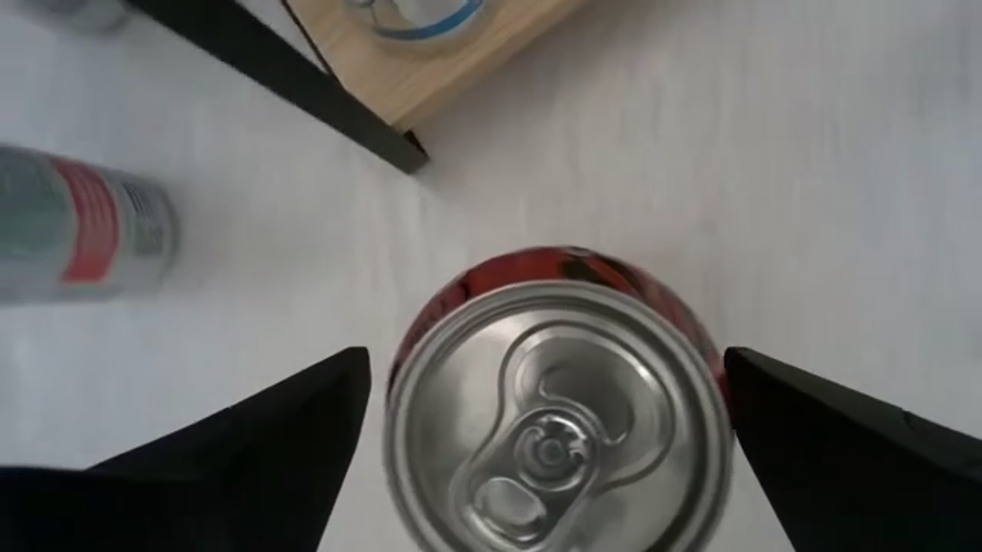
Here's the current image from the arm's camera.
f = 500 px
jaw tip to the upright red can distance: 2.8 centimeters
